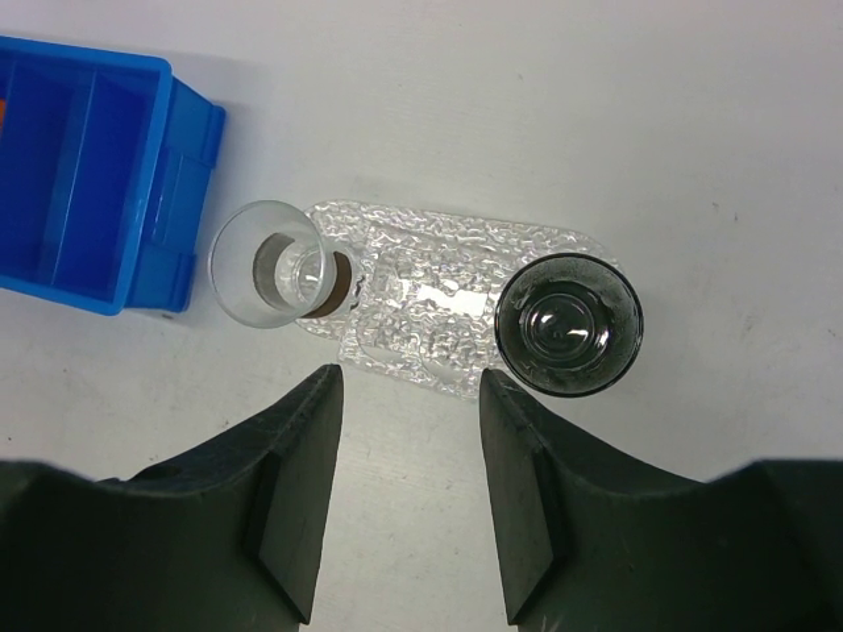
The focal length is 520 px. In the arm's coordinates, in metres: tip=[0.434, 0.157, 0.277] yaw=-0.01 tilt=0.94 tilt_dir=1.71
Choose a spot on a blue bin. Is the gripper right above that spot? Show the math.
Blue bin: pixel (109, 144)
Spot straight below the gripper: (483, 356)
Error right in the picture ≈ -0.323 m
Error up in the picture ≈ 0.185 m
Picture right, in the arm's axes = (cos(yaw), sin(yaw)) = (cos(-0.01), sin(-0.01)) = (1.000, -0.010)
Picture up, in the arm's axes = (-sin(yaw), cos(yaw)) = (0.010, 1.000)
Move = error right × picture right + error up × picture up = -0.323 × (1.000, -0.010) + 0.185 × (0.010, 1.000) = (-0.321, 0.188) m
Goal = tip + move = (0.434, 0.157) + (-0.321, 0.188) = (0.113, 0.345) m
Distance to move = √((-0.321)² + 0.188²) = 0.372 m
Lined up (within 0.02 m)? 0.372 ≥ 0.02, so no
